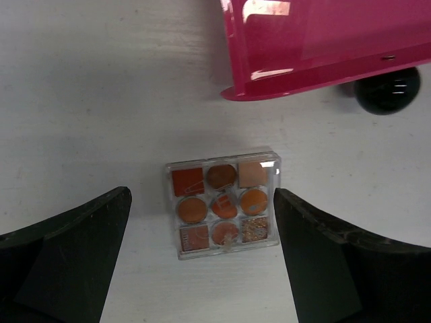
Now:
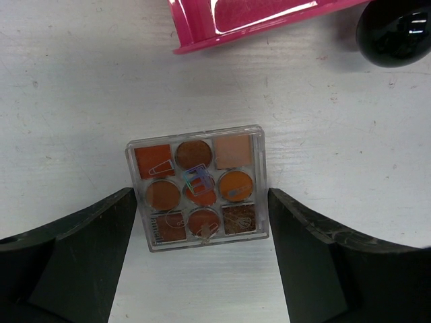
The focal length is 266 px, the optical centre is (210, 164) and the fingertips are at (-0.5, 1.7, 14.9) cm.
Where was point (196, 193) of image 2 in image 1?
[223, 208]
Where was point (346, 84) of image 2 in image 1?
[342, 122]
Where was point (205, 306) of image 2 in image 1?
[217, 308]
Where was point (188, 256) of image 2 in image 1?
[207, 263]
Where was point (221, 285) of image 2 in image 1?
[234, 288]
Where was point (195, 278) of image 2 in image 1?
[210, 283]
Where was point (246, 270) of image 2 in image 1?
[255, 274]
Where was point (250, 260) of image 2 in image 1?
[258, 265]
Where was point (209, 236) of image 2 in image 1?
[230, 244]
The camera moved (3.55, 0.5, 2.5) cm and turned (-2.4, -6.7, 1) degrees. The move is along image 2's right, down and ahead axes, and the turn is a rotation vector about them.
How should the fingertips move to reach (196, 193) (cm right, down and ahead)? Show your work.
Same point in image 1: (223, 208)
Lens distortion: small
Corrected for the turn = (223, 208) rotated by (2.4, 6.7, -1) degrees = (255, 197)
Disparity in x = 255 − 196 = 59 px
Pixels from centre = 255 − 210 = 45 px
Depth = (focal length × move right − pixels from centre × move ahead) ÷ disparity = (266 × 3.55 − 45 × 2.5) ÷ 59 = (944.3 − 112.5) ÷ 59 = 831.8 ÷ 59 = 14.1 cm
Right of the camera = (x − centre x) × depth ÷ focal length = (196 − 210) × 14.1 ÷ 266 = -0.7 cm
Down from the camera = (y − centre y) × depth ÷ focal length = (193 − 164) × 14.1 ÷ 266 = 1.5 cm
From the fingertips = (right, down, depth) − fingertips = (-0.7, 1.5, 14.1) − (-0.5, 1.7, 14.9) = (-0.2, -0.2, -0.8) cm
Would the fingertips close on that exact spot? yes
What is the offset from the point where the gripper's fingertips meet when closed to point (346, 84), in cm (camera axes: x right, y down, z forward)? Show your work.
Same point in image 1: (342, 122)
Lens distortion: small
Corrected for the turn = (342, 122) rotated by (2.4, 6.7, -1) degrees = (384, 104)
Disparity in x = 384 − 346 = 38 px
Pixels from centre = 384 − 210 = 174 px
Depth = (focal length × move right − pixels from centre × move ahead) ÷ disparity = (266 × 3.55 − 174 × 2.5) ÷ 38 = (944.3 − 435) ÷ 38 = 509.3 ÷ 38 = 13.4 cm
Right of the camera = (x − centre x) × depth ÷ focal length = (346 − 210) × 13.4 ÷ 266 = 6.9 cm
Down from the camera = (y − centre y) × depth ÷ focal length = (84 − 164) × 13.4 ÷ 266 = -4.0 cm
From the fingertips = (right, down, depth) − fingertips = (6.9, -4.0, 13.4) − (-0.5, 1.7, 14.9) = (7.4, -5.7, -1.5) cm
Would the fingertips close on that exact spot? no
